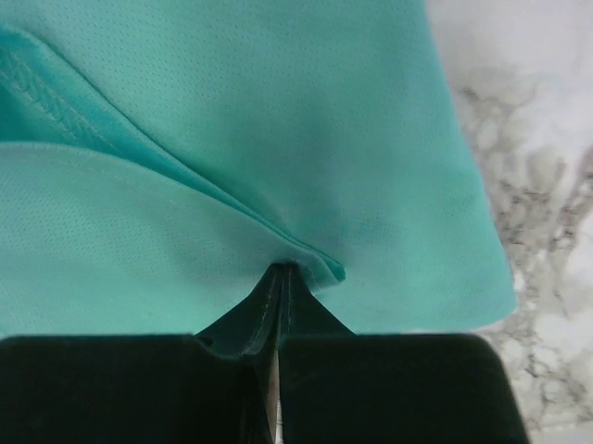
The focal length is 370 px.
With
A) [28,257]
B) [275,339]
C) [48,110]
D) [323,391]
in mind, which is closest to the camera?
[323,391]

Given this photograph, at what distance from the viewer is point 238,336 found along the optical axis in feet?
0.253

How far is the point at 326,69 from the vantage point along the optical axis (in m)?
0.104

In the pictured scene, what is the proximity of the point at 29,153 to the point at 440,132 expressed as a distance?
0.130m

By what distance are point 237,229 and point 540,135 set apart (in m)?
0.109

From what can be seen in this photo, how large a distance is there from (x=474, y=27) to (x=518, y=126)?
3.8 cm

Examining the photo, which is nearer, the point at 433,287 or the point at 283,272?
the point at 283,272

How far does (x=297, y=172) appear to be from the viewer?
12.3 cm

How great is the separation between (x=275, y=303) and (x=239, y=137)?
5.3 cm

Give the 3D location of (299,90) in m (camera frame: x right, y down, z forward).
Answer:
(0.000, -0.039, 0.107)

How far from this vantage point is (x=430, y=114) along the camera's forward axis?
111mm

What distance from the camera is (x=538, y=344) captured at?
7.89 inches

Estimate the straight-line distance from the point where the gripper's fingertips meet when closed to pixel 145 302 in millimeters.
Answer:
60

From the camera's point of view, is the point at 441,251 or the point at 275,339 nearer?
the point at 275,339

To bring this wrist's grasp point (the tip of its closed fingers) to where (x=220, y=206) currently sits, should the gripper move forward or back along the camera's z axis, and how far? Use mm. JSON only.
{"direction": "back", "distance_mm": 23}

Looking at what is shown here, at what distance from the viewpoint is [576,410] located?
0.833 feet

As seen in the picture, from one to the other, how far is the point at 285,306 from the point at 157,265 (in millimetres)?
67

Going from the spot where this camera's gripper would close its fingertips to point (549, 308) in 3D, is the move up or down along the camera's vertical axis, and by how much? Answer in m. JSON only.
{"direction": "down", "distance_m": 0.023}

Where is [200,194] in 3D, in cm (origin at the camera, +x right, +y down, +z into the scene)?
(-3.3, -1.0, 12.4)

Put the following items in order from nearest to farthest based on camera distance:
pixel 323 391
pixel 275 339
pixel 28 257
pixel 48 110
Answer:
pixel 323 391
pixel 275 339
pixel 48 110
pixel 28 257

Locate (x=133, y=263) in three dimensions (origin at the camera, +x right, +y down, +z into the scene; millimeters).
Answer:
(-64, 15, 139)

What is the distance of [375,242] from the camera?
14.1 centimetres

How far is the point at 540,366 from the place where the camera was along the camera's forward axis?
21.5cm

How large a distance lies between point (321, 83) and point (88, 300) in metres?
0.127

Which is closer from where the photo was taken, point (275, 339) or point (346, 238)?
point (275, 339)

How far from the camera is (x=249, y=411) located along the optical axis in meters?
0.060

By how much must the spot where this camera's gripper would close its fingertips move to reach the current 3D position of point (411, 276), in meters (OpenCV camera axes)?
(0.053, 0.002, 0.003)
